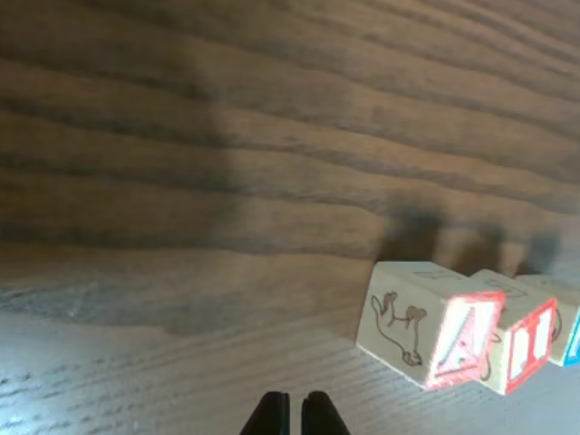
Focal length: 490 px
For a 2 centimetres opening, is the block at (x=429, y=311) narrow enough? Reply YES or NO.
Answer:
NO.
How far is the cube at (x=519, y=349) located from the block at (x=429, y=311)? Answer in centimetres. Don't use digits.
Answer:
Five centimetres.
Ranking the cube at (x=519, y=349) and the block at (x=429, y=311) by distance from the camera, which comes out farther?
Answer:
The cube.
